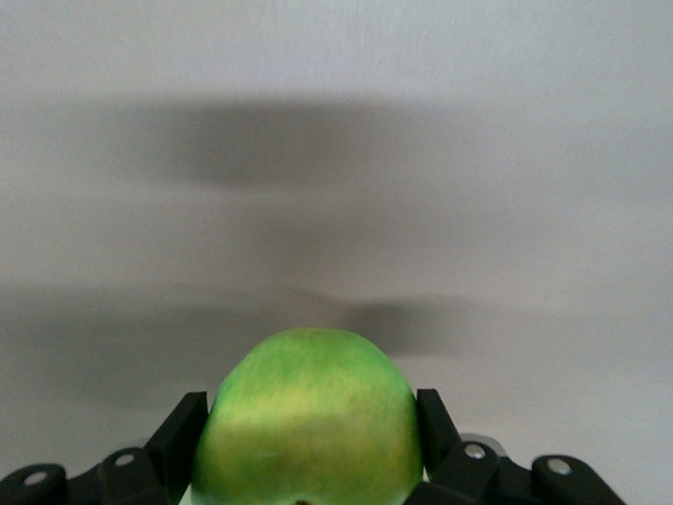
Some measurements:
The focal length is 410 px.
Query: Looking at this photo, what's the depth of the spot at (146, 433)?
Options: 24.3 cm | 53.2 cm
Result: 24.3 cm
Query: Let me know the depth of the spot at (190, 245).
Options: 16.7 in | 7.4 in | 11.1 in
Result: 7.4 in
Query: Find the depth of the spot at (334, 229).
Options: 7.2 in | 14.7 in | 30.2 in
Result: 7.2 in
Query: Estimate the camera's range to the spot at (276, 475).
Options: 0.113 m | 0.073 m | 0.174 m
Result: 0.113 m
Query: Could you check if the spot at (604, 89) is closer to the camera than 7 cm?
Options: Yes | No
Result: No
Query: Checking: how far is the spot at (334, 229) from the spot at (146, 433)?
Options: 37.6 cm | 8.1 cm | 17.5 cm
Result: 17.5 cm
